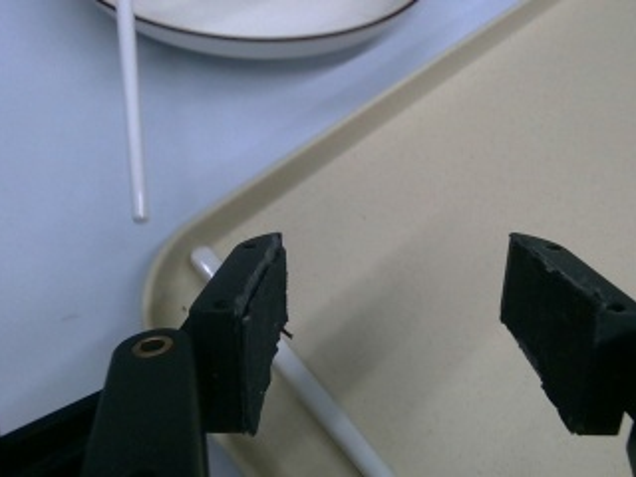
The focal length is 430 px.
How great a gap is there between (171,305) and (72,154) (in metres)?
0.08

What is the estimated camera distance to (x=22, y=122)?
0.596 ft

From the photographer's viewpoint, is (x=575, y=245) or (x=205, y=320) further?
(x=575, y=245)

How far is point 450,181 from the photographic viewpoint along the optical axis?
7.05 inches

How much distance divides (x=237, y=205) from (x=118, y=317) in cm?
5.4

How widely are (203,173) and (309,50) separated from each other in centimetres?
6.5

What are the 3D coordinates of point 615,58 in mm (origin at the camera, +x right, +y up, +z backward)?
(162, 99, -220)

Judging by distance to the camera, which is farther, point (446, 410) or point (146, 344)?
point (446, 410)

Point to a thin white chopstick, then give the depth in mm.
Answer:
[328,412], 138 mm

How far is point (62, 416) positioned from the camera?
0.07 metres

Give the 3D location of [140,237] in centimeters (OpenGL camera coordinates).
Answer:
(-6.5, 0.0, -16.4)

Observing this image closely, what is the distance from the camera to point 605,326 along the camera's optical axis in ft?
0.21

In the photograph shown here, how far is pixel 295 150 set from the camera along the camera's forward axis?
0.541 ft

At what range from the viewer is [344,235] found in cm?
16.6

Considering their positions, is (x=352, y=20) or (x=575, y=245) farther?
(x=352, y=20)

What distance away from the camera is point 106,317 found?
0.494 ft

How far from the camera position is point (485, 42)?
208mm

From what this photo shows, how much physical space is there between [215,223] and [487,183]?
0.371 feet
